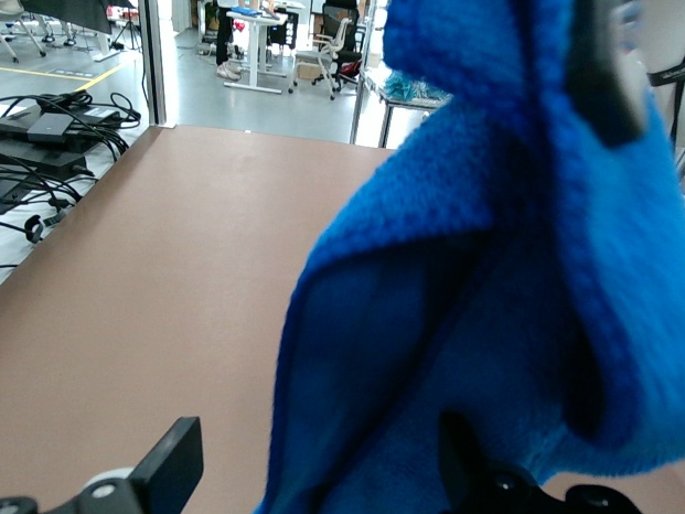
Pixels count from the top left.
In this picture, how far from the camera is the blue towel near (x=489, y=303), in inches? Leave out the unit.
4.9
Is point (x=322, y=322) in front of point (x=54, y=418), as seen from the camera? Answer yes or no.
Yes
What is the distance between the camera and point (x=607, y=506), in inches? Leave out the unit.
3.6
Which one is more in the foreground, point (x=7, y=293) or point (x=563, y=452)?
point (x=563, y=452)
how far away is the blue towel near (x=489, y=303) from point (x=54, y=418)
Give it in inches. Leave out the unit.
20.2
